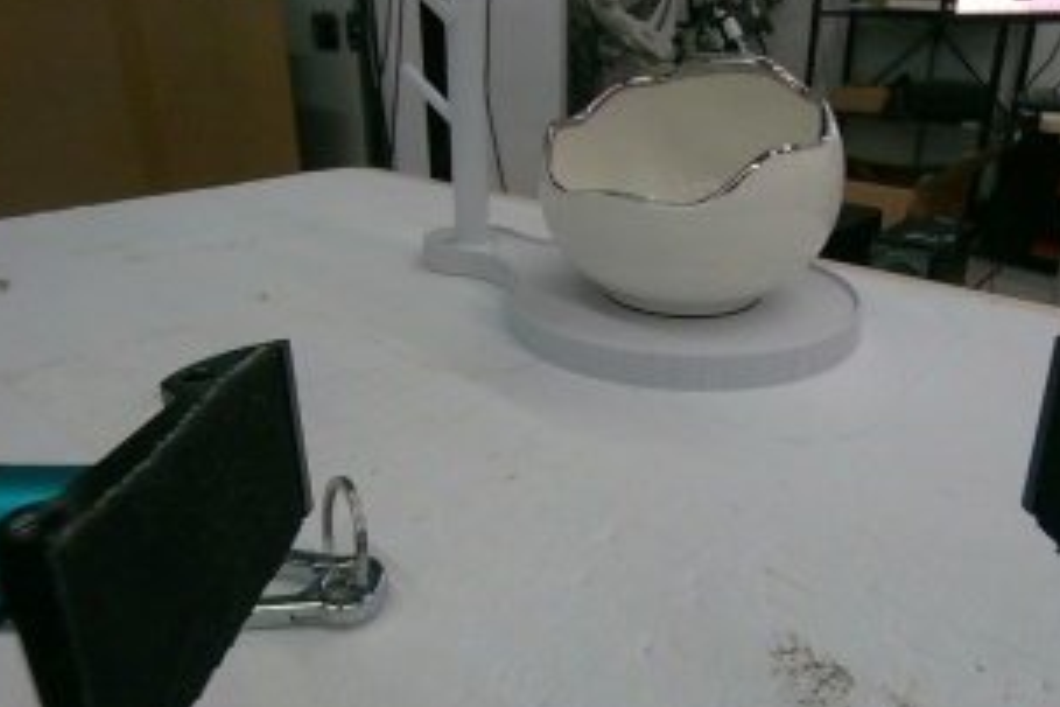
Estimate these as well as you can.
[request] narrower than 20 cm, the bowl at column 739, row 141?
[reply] yes
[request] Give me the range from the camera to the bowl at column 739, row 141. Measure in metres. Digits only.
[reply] 0.359
